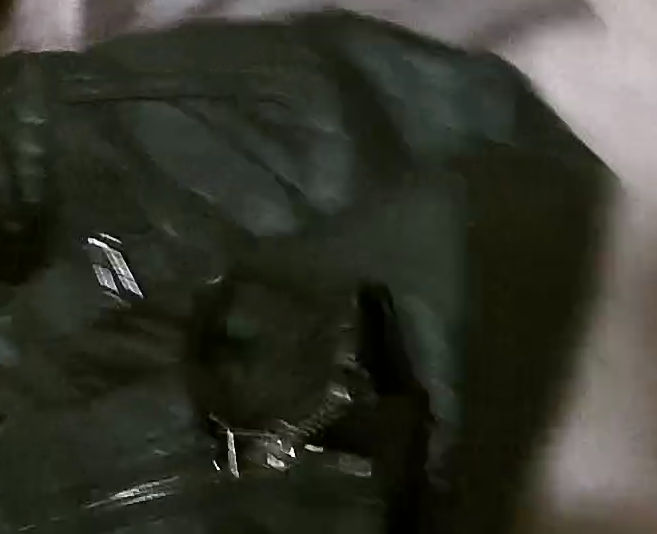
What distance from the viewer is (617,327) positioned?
164mm

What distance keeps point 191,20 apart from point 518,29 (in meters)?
0.127

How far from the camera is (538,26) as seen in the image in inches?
6.88

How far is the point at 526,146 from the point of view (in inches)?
6.98

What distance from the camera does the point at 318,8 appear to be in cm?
20.9

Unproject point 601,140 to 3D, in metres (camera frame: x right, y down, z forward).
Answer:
(0.079, -0.040, 0.167)

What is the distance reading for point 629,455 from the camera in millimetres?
157

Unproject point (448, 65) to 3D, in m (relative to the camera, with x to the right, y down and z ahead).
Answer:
(0.038, -0.065, 0.188)

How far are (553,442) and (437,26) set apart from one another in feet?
0.439

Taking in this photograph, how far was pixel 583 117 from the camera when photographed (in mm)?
170

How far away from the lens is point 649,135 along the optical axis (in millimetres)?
160

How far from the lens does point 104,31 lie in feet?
0.834

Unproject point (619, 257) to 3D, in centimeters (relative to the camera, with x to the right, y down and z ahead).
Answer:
(8.3, -0.6, 16.5)

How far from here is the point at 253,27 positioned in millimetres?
218
